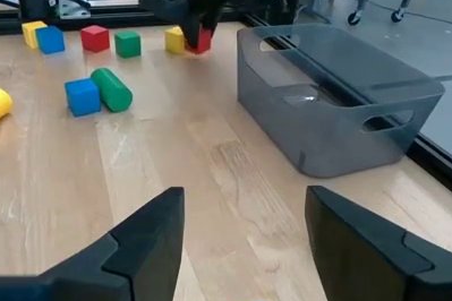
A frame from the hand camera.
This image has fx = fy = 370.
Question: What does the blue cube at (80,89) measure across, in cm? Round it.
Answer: approximately 3 cm

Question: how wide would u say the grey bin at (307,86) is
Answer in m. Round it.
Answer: approximately 0.20 m

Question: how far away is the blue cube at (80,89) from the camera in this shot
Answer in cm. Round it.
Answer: approximately 40 cm

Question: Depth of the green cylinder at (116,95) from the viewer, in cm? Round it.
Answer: approximately 41 cm

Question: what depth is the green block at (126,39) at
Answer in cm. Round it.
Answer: approximately 54 cm

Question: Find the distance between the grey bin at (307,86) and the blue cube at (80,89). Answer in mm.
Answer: approximately 290 mm

